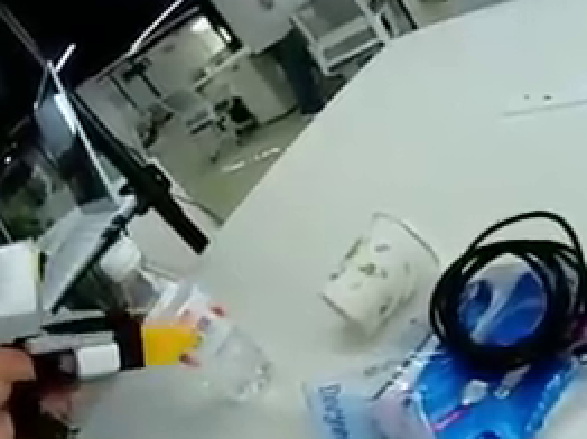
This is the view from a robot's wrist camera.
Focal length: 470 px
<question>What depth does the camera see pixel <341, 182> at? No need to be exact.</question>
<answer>0.6 m.</answer>
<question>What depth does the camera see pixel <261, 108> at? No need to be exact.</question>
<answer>4.6 m.</answer>
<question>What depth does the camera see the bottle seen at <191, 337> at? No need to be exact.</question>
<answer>0.3 m.</answer>
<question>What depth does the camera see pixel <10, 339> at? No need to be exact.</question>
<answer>0.3 m.</answer>
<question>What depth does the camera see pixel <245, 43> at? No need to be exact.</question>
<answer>4.0 m.</answer>
